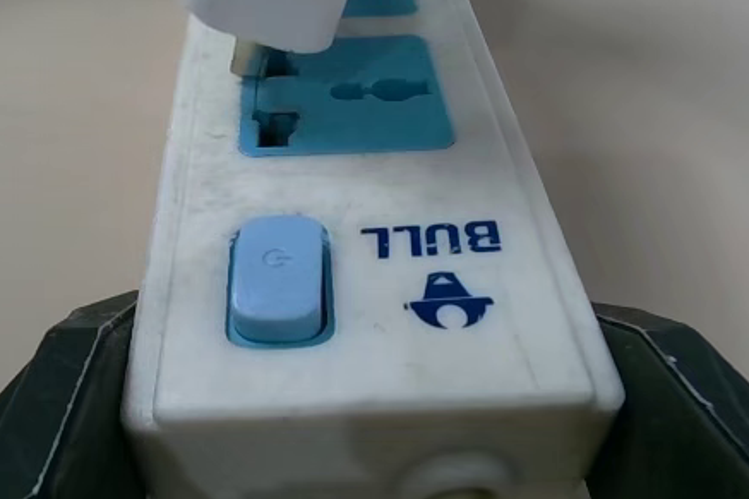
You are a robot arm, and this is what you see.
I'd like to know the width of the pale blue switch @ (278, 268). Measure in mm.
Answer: 10 millimetres
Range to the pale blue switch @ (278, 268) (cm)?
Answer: 7.8 centimetres
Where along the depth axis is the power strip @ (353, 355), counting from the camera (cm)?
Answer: 7.4 centimetres
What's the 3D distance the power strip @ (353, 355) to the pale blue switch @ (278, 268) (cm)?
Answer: 1.3 centimetres
